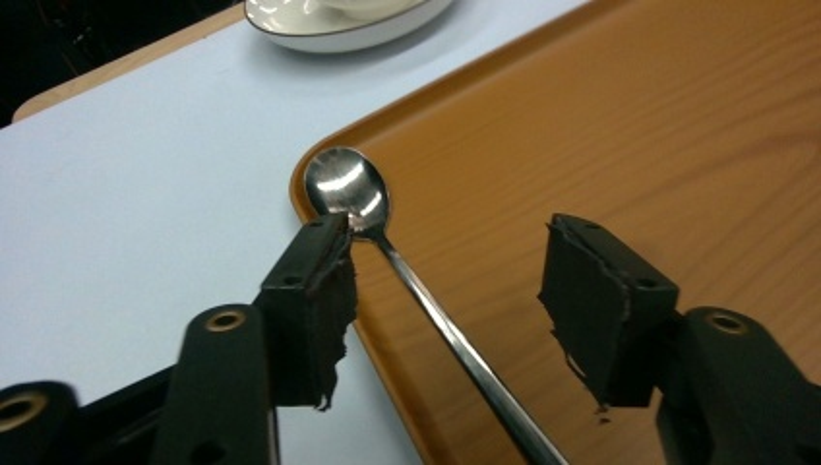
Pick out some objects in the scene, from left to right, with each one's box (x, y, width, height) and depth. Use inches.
white saucer: [246, 0, 207, 52], 12.4 in
metal spoon: [304, 147, 263, 316], 8.0 in
brown wooden tray: [308, 0, 513, 463], 7.7 in

